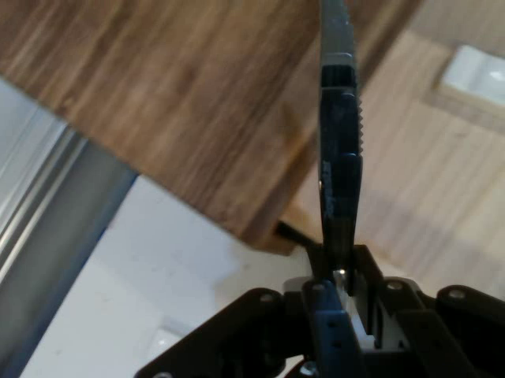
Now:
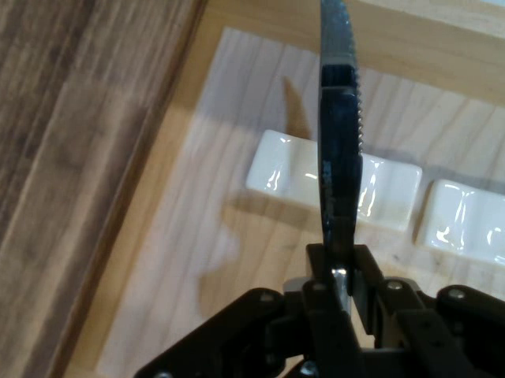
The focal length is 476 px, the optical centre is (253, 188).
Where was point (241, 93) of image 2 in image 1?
[441, 19]
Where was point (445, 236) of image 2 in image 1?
out of view
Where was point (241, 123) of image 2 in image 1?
[437, 40]
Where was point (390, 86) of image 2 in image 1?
out of view
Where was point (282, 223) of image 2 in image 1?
[457, 118]
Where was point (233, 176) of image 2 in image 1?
[422, 79]
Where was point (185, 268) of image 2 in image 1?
[372, 140]
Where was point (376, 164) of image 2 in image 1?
out of view
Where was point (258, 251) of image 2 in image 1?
[433, 136]
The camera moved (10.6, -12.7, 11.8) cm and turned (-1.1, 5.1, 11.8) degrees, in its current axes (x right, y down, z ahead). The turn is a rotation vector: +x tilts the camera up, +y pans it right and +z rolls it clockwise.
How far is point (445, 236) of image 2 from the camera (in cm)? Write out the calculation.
Same point in image 1: out of view, so can't triangulate
Depth ≈ 28.4 cm
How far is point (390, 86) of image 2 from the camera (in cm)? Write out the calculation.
Same point in image 1: out of view, so can't triangulate
Depth ≈ 31.8 cm
